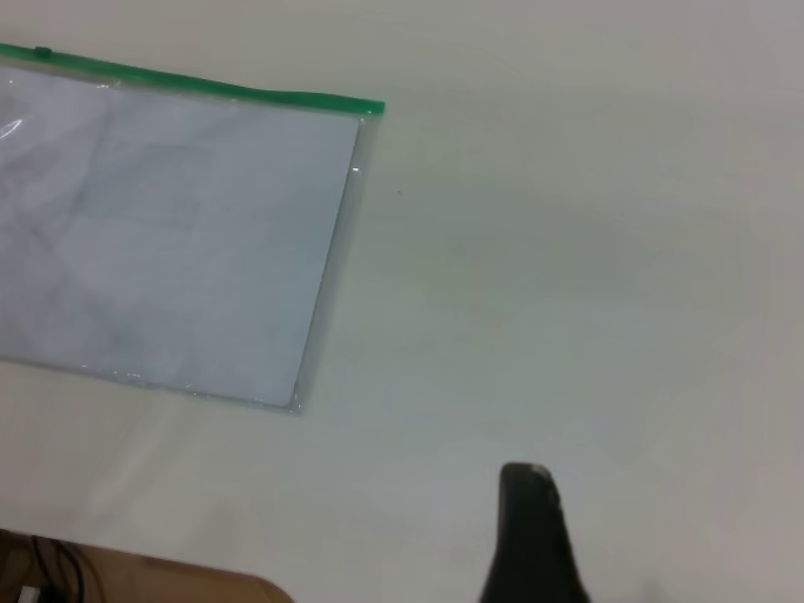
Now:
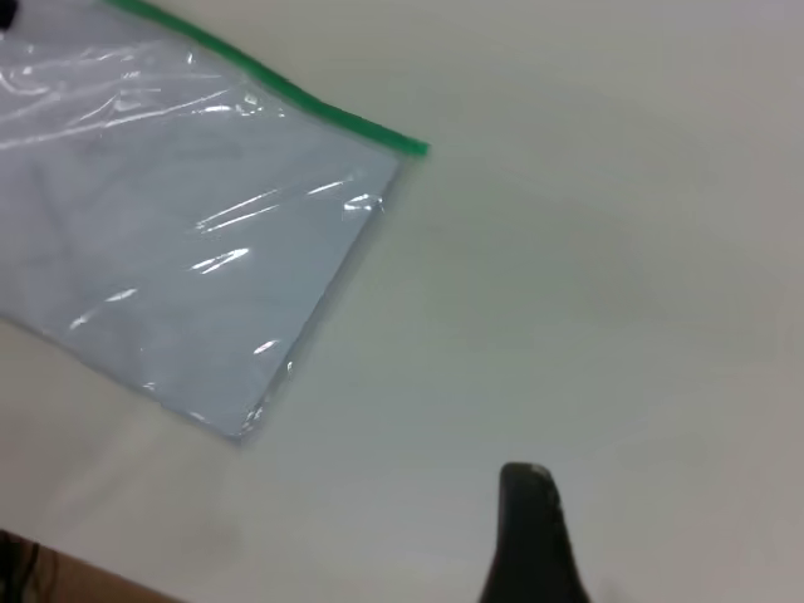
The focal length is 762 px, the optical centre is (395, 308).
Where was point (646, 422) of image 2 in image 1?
[626, 335]
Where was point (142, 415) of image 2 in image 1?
[157, 410]
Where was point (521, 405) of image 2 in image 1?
[508, 339]
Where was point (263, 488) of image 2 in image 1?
[280, 456]
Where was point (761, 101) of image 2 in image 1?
[688, 20]
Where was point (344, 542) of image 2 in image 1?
[364, 492]
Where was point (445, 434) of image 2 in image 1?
[441, 378]
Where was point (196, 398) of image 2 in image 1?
[204, 386]
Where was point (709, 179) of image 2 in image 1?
[650, 101]
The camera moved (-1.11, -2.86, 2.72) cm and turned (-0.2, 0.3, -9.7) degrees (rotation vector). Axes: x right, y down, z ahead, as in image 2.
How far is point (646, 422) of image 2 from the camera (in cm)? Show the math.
Match in image 1: (626, 335)
Lens distortion: small
With the camera's turn undone = (626, 335) rotated by (0.2, -0.3, 9.7) degrees = (614, 370)
Shift in y = 370 - 422 = -52 px
Pixels from centre = 370 - 308 = 62 px
Depth = (focal length * move down - pixels from centre * move ahead) / shift = (762 * (-2.86) - 62 * 2.72) / (-52) = (-2179.32 - 168.64) / (-52) = -2347.96 / (-52) = 45.2 cm
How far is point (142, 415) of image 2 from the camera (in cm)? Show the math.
Match in image 1: (157, 410)
Lens distortion: small
With the camera's turn undone = (157, 410) rotated by (0.2, -0.3, 9.7) degrees = (139, 366)
Shift in y = 366 - 415 = -49 px
Pixels from centre = 366 - 308 = 58 px
Depth = (focal length * move down - pixels from centre * move ahead) / shift = (762 * (-2.86) - 58 * 2.72) / (-49) = (-2179.32 - 157.76) / (-49) = -2337.08 / (-49) = 47.7 cm
